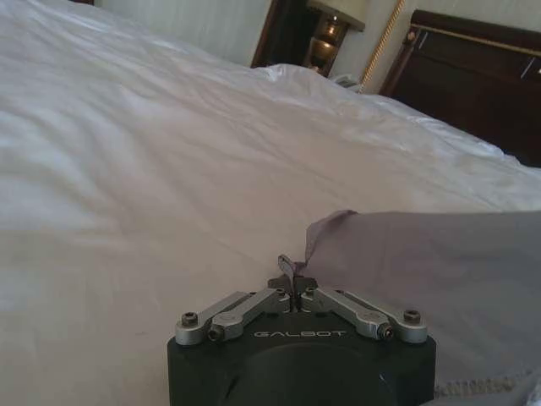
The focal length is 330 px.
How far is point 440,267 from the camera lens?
0.970 feet

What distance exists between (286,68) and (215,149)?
130.9 centimetres

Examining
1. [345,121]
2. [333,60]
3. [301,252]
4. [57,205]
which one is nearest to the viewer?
[57,205]

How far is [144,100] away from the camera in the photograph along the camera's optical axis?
0.41 m

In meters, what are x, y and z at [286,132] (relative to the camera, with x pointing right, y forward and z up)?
(0.024, 0.575, 0.130)

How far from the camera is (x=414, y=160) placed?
2.503ft

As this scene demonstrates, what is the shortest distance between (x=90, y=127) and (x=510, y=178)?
87.9 cm

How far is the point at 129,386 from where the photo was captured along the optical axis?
0.469 feet

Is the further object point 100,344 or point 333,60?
point 333,60

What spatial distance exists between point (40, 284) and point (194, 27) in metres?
3.48

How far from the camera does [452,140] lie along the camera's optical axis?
103.4 centimetres

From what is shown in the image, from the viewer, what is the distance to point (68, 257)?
0.603ft

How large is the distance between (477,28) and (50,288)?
2212 millimetres

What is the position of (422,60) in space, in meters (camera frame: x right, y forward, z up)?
(0.907, 2.001, 0.890)

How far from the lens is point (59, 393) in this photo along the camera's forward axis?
0.13m

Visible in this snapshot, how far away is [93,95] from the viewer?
0.36 m

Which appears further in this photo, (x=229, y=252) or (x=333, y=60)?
(x=333, y=60)

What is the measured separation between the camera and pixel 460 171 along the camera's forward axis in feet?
2.64

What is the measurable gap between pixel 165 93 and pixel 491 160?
2.895ft

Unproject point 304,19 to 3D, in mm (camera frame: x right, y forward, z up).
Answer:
(326, 3319, 1881)

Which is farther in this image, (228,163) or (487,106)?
(487,106)

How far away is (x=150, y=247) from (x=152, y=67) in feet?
1.78

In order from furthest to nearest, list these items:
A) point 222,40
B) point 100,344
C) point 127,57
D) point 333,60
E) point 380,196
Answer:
point 222,40 > point 333,60 > point 127,57 > point 380,196 > point 100,344
